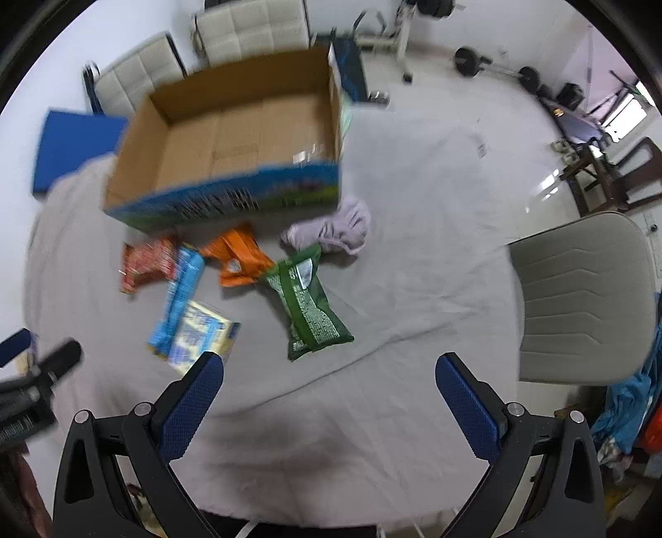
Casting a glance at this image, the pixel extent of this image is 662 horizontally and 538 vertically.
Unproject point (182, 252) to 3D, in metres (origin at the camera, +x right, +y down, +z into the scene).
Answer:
(-0.205, -0.039, 0.310)

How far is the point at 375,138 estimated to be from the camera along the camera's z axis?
1.141ft

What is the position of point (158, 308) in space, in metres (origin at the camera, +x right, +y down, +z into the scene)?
(-0.247, 0.041, 0.306)

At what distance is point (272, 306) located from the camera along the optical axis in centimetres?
30.5

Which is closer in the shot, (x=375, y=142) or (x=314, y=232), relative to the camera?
(x=314, y=232)

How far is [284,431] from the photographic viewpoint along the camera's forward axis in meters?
0.27

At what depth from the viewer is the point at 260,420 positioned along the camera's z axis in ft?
0.91

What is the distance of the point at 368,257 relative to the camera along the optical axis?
313 mm

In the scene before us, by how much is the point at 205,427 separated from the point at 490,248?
46.8 cm

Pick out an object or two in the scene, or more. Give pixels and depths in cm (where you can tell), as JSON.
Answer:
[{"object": "green packet", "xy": [308, 304], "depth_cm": 26.4}, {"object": "open empty cardboard box", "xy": [235, 137], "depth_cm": 35.1}, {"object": "lilac cloth", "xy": [335, 230], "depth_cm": 28.0}, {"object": "grey chair", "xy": [584, 298]}]

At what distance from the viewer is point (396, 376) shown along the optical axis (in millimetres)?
285

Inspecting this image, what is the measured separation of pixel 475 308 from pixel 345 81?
4.452 feet

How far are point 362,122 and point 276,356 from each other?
37.3cm

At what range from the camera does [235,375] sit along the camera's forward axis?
288 millimetres

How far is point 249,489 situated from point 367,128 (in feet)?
1.87

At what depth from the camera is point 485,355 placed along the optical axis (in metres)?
0.28

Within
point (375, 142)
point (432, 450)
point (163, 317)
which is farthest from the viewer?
point (375, 142)
